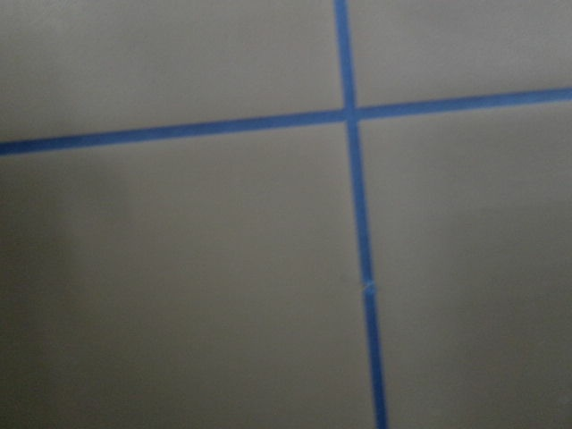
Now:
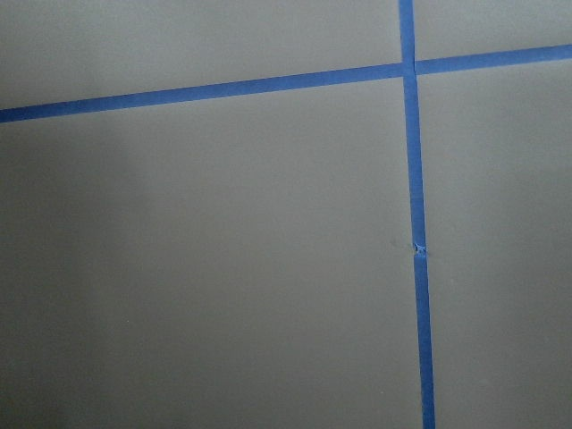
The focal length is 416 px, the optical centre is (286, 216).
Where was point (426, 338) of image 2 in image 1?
[376, 372]
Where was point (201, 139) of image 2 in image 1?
[151, 181]
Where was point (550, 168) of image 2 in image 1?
[484, 206]
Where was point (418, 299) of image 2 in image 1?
[367, 334]
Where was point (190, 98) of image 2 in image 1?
[140, 141]
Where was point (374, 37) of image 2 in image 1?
[318, 84]
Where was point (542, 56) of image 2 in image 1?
[471, 104]
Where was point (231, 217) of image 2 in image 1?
[182, 258]
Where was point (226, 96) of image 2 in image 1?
[176, 138]
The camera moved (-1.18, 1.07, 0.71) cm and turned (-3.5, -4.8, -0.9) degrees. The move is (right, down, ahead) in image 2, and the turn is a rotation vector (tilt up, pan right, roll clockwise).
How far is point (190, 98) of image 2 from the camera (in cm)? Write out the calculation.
Match in image 1: (140, 141)
Lens distortion: small
Without the rotation = (140, 141) rotated by (3.5, 4.8, 0.9) degrees = (178, 115)
Parallax in y = 115 - 98 = 17 px
Pixels from centre = 115 - 216 = -101 px
Depth = (focal length * move down - pixels from centre * move ahead) / parallax = (416 * 1.07 - (-101) * 0.71) / 17 = (445.12 - (-71.71)) / 17 = 516.83 / 17 = 30.4 cm
